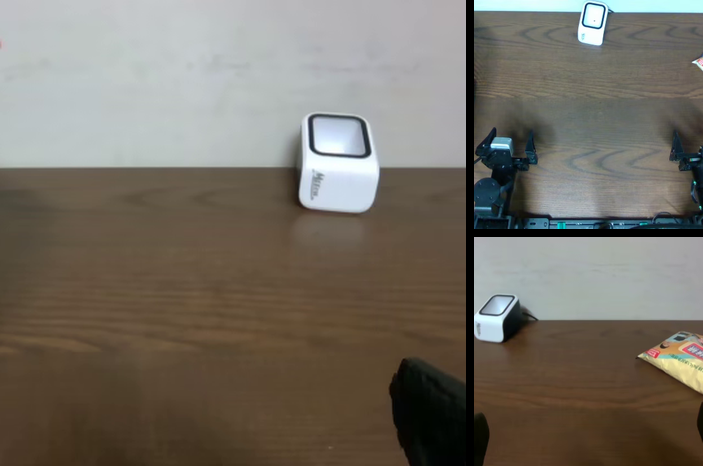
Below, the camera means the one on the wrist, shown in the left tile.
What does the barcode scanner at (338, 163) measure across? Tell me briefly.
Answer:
A gripper closing on the barcode scanner at (338, 163) needs an opening of about 92 mm.
